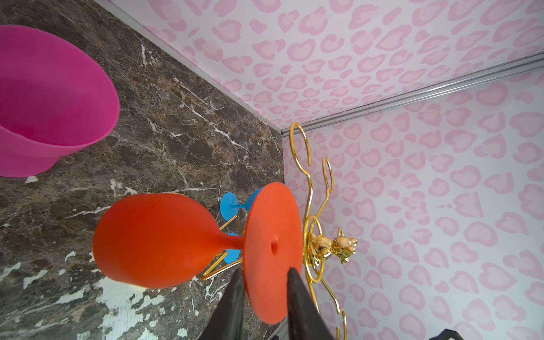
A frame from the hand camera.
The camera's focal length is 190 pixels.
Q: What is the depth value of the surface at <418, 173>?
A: 687 mm.
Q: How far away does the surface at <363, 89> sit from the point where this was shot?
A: 680 mm.
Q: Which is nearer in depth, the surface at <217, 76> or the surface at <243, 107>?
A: The surface at <217, 76>.
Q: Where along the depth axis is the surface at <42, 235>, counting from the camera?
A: 236 mm.
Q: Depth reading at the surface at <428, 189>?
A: 667 mm.
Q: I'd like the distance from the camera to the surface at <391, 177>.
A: 728 mm.
